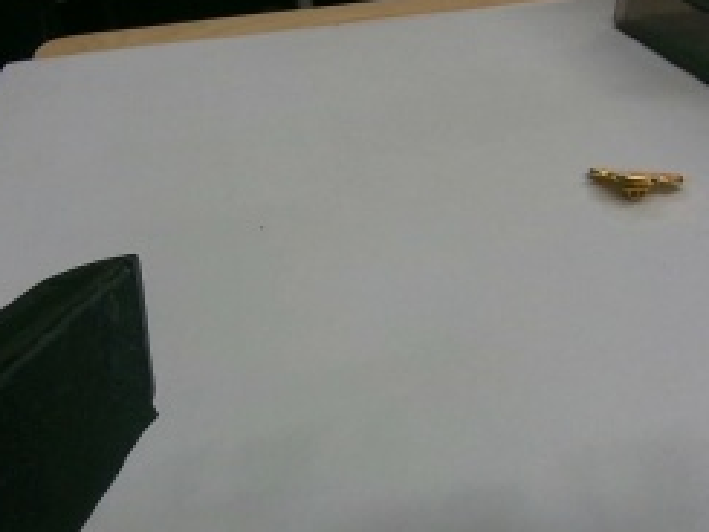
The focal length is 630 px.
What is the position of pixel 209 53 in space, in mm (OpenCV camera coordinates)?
(-87, -129, 386)

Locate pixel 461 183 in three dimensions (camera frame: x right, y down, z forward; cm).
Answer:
(4.6, -3.5, 26.3)

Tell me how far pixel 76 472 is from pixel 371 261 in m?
0.162

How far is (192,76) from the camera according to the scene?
1.182 ft

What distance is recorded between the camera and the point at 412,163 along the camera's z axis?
10.97 inches

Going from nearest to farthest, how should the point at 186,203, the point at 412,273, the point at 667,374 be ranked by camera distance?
1. the point at 667,374
2. the point at 412,273
3. the point at 186,203

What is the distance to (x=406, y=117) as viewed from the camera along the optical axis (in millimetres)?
312

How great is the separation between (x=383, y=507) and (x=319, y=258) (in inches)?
3.91

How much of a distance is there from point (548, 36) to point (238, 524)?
0.341 m

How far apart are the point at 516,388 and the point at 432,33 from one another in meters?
0.281

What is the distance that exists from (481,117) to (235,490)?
0.216 m

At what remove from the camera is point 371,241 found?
0.780ft

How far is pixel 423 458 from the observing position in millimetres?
167

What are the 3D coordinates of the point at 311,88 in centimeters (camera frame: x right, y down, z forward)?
(-2.3, -9.7, 34.2)

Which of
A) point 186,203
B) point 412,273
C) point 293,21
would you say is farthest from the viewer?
point 293,21

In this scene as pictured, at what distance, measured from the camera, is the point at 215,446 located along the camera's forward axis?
0.175 metres

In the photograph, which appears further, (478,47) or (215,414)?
(478,47)

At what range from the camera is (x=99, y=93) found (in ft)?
1.152

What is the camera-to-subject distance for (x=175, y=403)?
0.187 metres

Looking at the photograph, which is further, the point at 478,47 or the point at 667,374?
the point at 478,47

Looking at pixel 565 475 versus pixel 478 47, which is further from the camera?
pixel 478 47

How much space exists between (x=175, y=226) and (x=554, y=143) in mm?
171

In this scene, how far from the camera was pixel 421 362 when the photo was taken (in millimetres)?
192
